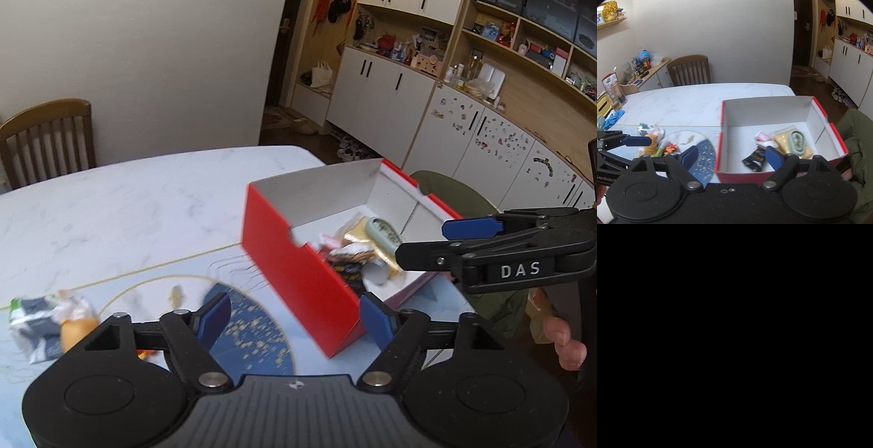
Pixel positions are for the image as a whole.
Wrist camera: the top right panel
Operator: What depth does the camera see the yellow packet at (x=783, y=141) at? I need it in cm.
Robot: 31.9 cm
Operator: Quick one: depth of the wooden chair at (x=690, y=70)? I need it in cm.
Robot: 121.0 cm
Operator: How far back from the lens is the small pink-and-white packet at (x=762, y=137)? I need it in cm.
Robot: 33.6 cm
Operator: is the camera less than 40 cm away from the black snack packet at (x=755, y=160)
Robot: yes
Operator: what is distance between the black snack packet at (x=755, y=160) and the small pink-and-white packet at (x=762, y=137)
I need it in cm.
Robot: 7.3 cm
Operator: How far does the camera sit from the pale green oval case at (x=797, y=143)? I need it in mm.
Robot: 292 mm
